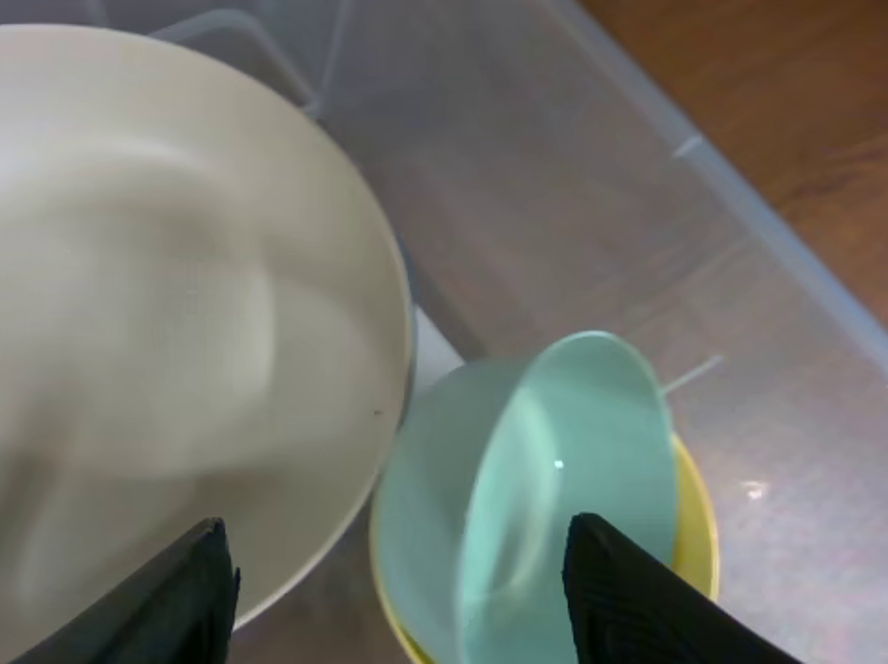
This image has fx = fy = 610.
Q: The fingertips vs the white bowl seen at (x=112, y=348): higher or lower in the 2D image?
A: The fingertips are lower in the 2D image.
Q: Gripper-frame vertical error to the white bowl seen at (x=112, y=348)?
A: The up/down offset of the white bowl seen at (x=112, y=348) from the tool axis, in the end effector's frame, is 1.2 inches down.
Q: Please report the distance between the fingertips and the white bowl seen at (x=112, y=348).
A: The white bowl seen at (x=112, y=348) is 6.7 inches away.
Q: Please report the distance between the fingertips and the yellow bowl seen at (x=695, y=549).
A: The yellow bowl seen at (x=695, y=549) is 6.2 inches away.
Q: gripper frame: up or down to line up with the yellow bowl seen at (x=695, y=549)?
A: For pointing at the yellow bowl seen at (x=695, y=549), the required vertical shift in the gripper's frame is down.
